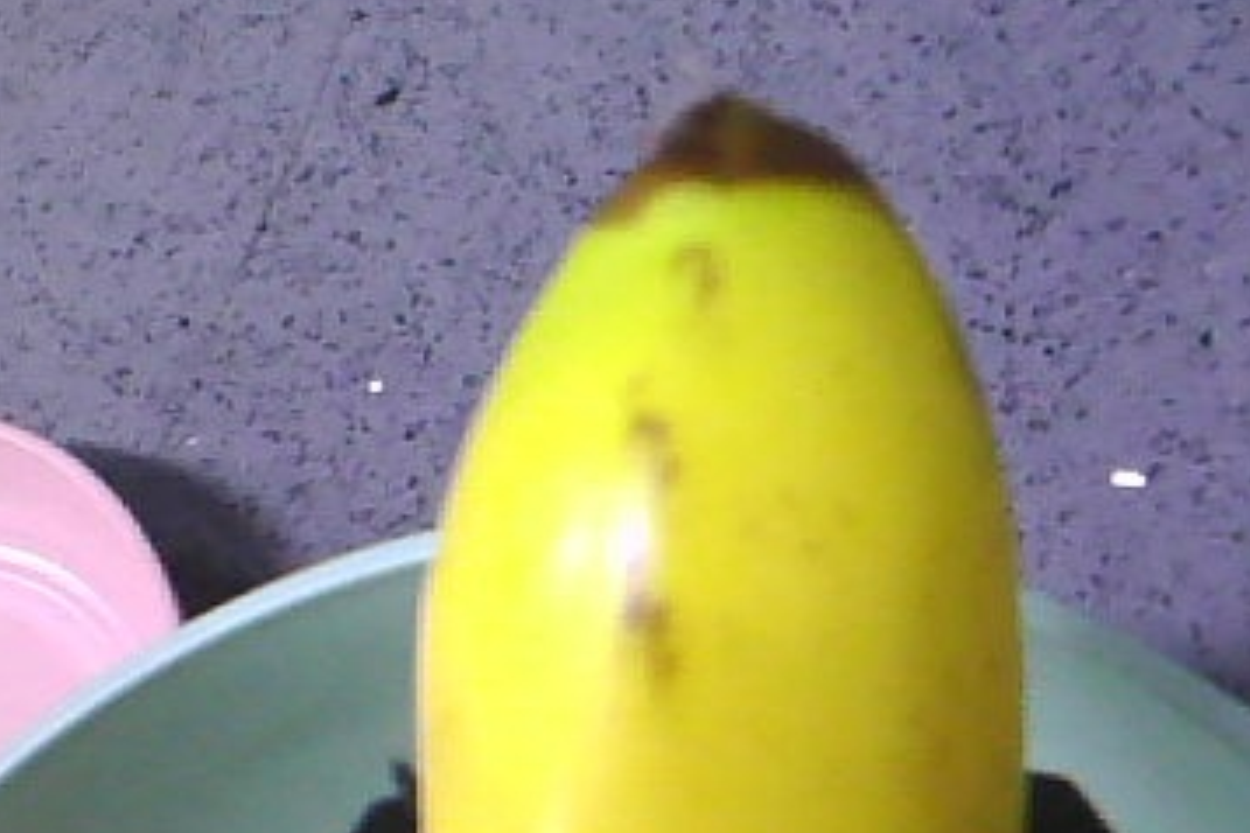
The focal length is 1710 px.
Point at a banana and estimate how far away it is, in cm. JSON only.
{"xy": [719, 607], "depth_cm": 8.7}
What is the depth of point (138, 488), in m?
0.33
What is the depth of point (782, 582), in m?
0.09
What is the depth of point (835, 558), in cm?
8.8
